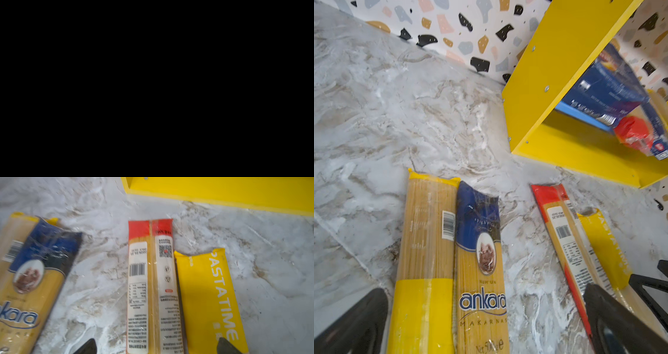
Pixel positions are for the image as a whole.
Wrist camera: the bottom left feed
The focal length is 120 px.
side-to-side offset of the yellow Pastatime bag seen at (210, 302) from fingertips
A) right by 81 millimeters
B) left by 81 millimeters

A)

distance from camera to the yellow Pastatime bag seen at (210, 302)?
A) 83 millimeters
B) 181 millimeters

B)

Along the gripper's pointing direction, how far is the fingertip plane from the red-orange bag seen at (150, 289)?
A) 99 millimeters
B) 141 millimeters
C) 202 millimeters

A)

